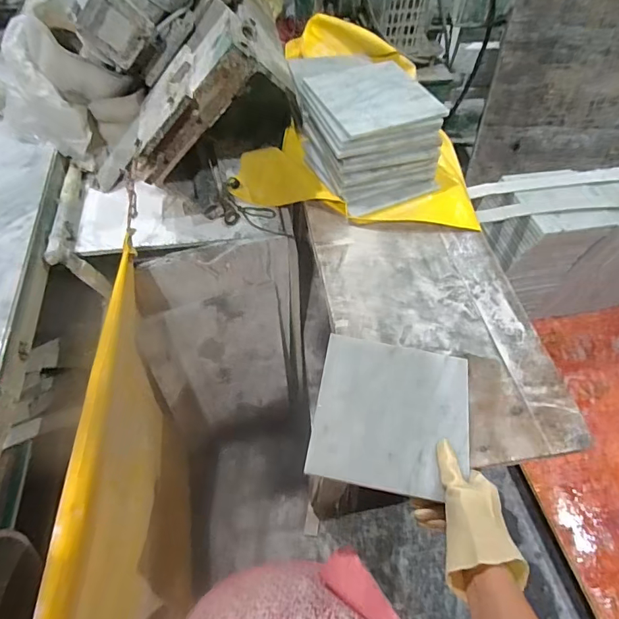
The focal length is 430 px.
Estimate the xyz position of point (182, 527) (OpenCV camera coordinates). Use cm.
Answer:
(-31.0, 53.4, 106.0)

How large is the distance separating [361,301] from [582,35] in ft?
4.349

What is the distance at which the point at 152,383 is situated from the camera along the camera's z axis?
978 millimetres

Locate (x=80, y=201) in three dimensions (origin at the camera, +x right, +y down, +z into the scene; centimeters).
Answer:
(-47.6, -22.4, 89.8)

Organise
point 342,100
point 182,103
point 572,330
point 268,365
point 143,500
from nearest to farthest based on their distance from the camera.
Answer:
point 182,103
point 342,100
point 143,500
point 268,365
point 572,330

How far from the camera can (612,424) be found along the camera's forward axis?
1164 millimetres

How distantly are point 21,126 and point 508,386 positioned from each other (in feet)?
3.459

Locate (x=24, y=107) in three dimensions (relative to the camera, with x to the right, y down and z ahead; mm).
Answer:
(-584, -414, 886)

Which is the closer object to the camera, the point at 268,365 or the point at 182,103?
the point at 182,103

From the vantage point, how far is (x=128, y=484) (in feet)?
2.670

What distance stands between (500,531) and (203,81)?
0.731 meters

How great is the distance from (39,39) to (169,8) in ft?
0.848

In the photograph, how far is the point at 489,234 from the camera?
3.649 feet

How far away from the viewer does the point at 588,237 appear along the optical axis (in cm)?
102.4

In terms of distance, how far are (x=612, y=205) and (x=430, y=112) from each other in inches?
22.38

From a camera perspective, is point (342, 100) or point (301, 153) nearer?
point (342, 100)

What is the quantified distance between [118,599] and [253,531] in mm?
510

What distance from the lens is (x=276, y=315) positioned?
1018 mm

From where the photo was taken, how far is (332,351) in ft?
2.022

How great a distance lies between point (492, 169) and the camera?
1655 millimetres

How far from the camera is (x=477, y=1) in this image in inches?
39.85

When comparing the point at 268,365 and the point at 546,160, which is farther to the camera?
the point at 546,160

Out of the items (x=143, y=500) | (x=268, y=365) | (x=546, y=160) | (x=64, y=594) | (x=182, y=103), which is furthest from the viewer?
(x=546, y=160)
